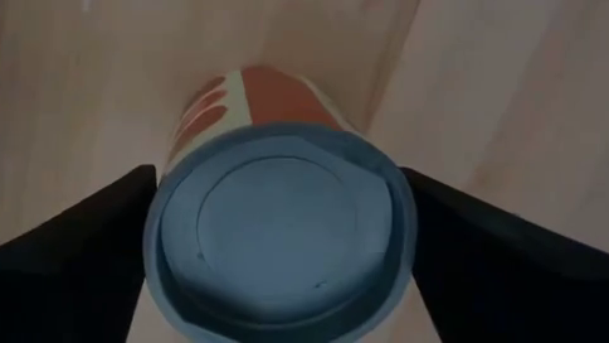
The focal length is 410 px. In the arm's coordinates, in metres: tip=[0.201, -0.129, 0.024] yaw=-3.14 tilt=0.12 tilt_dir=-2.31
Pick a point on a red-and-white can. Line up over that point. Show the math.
Red-and-white can: pixel (273, 209)
Going straight down, the gripper lands at: (283, 190)
Error right in the image ~ -0.006 m
Error up in the image ~ 0.004 m
Image right, in the arm's axes = (cos(yaw), sin(yaw)) = (cos(-3.14), sin(-3.14)) = (-1.000, -0.002)
Image up, in the arm's axes = (-sin(yaw), cos(yaw)) = (0.002, -1.000)
Move = error right * image right + error up * image up = -0.006 * (-1.000, -0.002) + 0.004 * (0.002, -1.000) = (0.006, -0.004) m
Goal = tip + move = (0.201, -0.129) + (0.006, -0.004) = (0.207, -0.133) m
Length of the move = sqrt(0.006**2 + (-0.004)**2) = 0.007 m
Lined up to begin with (within 0.02 m)? 0.007 < 0.02, so yes
